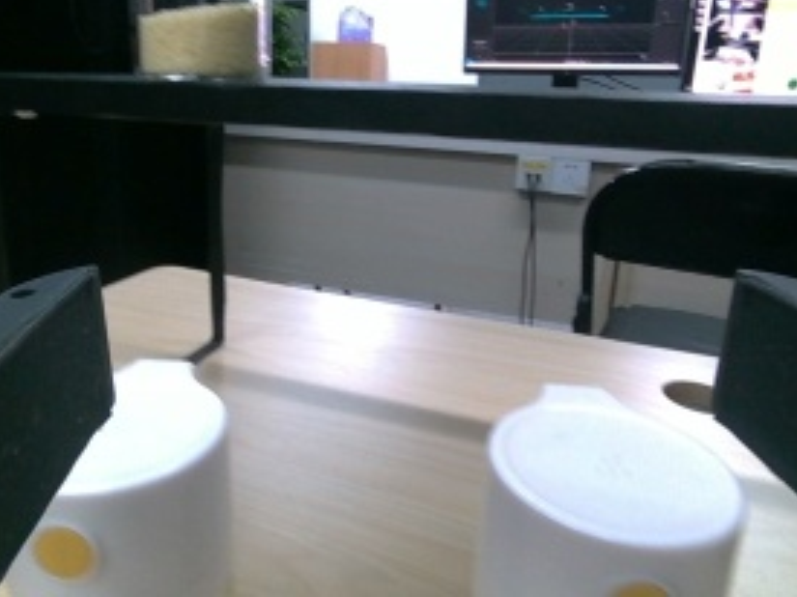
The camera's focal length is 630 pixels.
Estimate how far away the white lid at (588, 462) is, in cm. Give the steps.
Physical span: about 5.6 cm
Opposite edges: (508, 418), (722, 535)
Span in the image = sqrt((722 - 508)^2 + (535 - 418)^2) = 244 px
Depth = focal length * physical span / span in the image = 630 * 5.6 / 244 = 14.5 cm
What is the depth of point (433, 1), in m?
4.424
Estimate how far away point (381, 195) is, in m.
1.696
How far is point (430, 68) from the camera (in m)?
4.545
